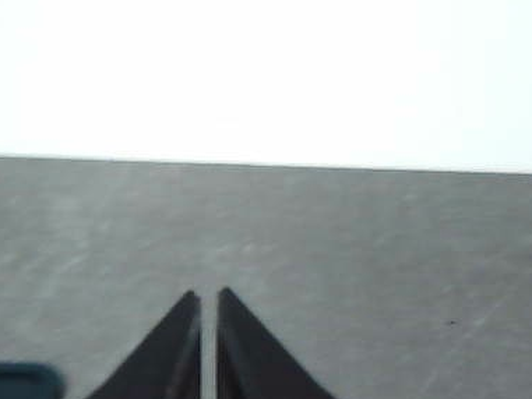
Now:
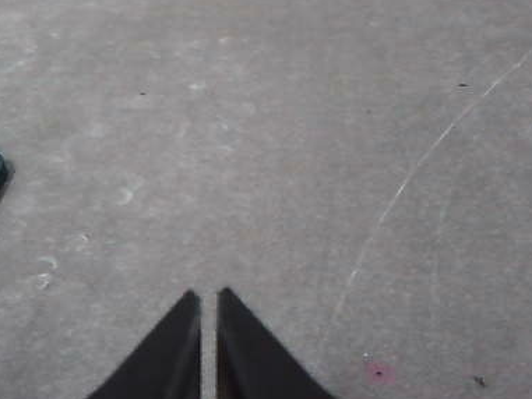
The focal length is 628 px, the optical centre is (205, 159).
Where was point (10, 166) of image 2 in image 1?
[65, 382]
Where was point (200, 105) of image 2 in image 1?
hidden
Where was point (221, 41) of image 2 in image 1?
[245, 249]
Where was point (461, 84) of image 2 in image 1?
[449, 322]
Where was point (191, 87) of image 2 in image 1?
hidden
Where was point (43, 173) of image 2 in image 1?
hidden
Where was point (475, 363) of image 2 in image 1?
out of view
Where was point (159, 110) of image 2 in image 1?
hidden
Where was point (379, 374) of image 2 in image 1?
out of view
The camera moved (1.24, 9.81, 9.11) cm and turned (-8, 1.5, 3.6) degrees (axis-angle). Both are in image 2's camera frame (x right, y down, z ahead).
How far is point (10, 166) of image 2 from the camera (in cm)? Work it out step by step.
In image 1: (65, 382)
Lens distortion: small
With the camera's turn undone = (65, 382) rotated by (8, -1.5, -3.6) degrees = (65, 297)
Parallax in y = 297 - 166 = 131 px
Pixels from centre = 297 - 159 = 138 px
Depth = (focal length * move down - pixels from centre * move ahead) / parallax = (628 * 9.81 - 138 * 9.11) / 131 = (6160.68 - 1257.18) / 131 = 4903.5 / 131 = 37.4 cm
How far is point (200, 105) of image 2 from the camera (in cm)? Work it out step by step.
In image 1: hidden, so can't triangulate
Estimated depth: about 43.0 cm
